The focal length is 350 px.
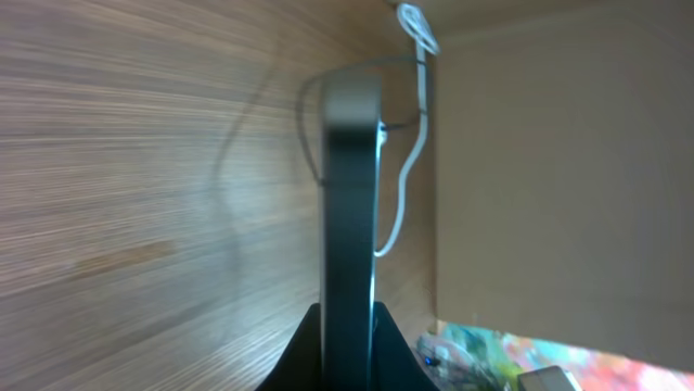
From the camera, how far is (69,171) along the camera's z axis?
279mm

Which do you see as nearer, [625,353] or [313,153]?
[313,153]

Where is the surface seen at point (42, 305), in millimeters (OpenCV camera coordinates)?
(-234, 84, 267)

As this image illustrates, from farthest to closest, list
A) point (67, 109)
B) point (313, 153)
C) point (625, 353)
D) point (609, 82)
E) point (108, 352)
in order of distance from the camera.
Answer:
point (625, 353), point (609, 82), point (313, 153), point (108, 352), point (67, 109)

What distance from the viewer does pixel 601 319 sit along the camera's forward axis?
2.610 feet

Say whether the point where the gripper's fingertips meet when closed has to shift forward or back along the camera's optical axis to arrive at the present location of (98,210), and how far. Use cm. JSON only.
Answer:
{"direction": "forward", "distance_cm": 20.1}

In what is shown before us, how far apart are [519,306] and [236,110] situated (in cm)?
83.5

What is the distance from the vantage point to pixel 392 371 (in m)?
0.059

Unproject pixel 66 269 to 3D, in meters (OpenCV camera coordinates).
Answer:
(-0.225, 0.059, 0.279)

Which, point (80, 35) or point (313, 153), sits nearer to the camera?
point (80, 35)

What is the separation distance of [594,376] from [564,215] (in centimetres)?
183.7

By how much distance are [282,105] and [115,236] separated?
25.5cm

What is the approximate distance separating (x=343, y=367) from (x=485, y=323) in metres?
1.005

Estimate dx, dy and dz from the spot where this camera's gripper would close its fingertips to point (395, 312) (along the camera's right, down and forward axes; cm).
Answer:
(10.7, 22.4, 69.0)

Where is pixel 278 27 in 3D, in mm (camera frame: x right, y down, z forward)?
(-92, -222, 461)

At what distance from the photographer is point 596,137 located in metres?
0.748

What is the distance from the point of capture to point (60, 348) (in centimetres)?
27.7

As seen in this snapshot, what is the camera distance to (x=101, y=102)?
0.295m

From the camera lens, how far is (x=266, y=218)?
45.7 centimetres

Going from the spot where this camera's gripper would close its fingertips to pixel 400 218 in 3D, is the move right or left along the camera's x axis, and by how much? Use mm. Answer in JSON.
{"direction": "right", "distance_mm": 119}

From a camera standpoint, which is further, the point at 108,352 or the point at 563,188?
the point at 563,188

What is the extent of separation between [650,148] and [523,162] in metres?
0.234

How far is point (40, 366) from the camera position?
267 mm

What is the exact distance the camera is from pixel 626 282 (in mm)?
757

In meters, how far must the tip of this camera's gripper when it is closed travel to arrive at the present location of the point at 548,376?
0.151

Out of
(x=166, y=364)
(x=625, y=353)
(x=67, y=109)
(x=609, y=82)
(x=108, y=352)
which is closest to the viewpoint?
(x=67, y=109)

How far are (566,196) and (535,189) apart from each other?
66mm
